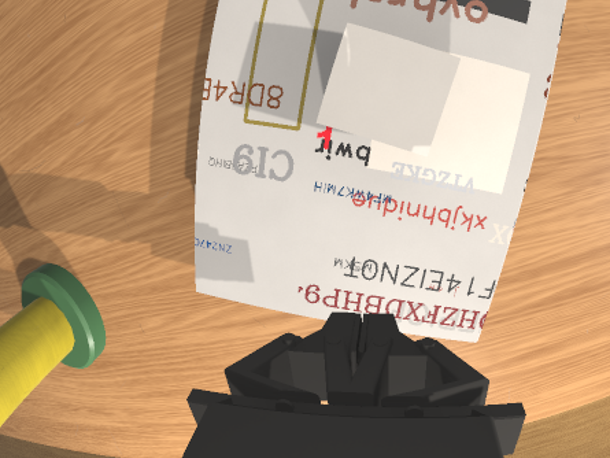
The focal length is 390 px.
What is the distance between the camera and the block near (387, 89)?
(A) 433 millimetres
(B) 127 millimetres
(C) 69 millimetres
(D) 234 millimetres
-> (B) 127 millimetres
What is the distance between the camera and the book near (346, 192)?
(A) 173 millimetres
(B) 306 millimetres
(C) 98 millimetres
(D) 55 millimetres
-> (A) 173 millimetres
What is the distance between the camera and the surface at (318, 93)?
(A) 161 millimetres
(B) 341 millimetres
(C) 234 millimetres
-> (A) 161 millimetres
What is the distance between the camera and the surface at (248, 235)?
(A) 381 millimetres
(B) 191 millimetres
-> (B) 191 millimetres
